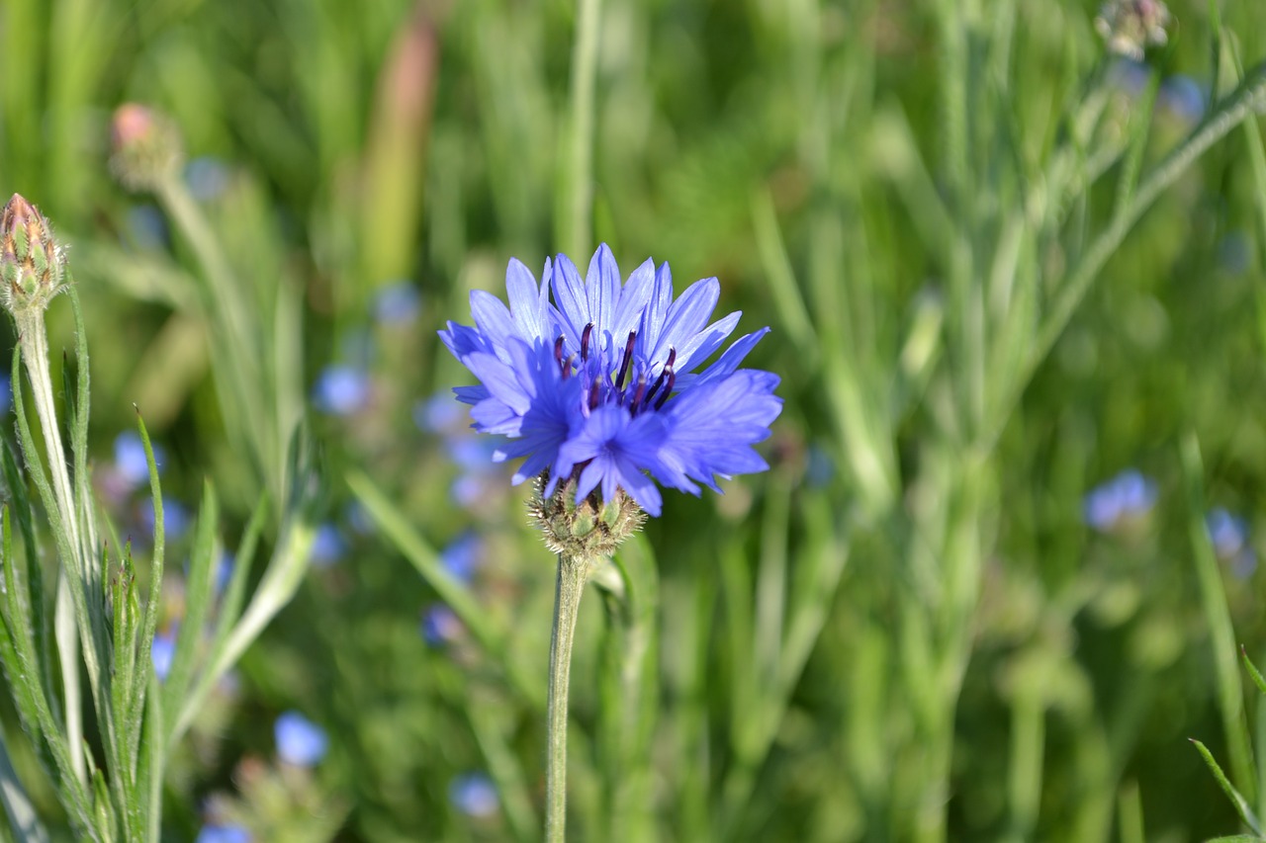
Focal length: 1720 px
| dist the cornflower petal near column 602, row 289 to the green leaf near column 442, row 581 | 5.5 cm |
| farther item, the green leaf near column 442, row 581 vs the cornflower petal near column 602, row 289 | the green leaf |
